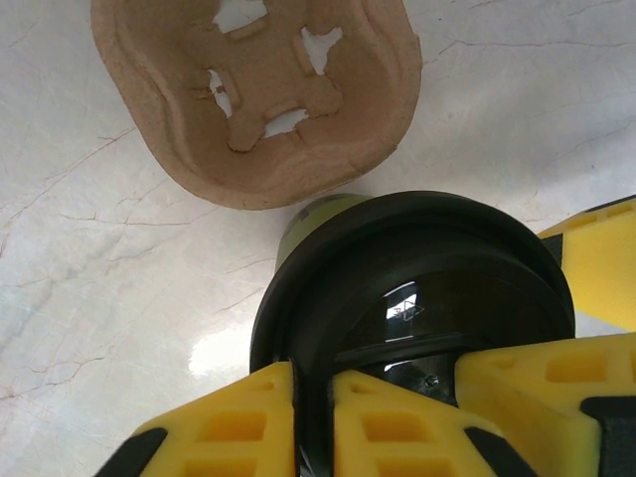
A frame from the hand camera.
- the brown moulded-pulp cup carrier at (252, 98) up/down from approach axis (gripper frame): 5.2 centimeters up
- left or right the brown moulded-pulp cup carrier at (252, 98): left
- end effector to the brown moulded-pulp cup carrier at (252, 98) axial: 12.4 centimeters
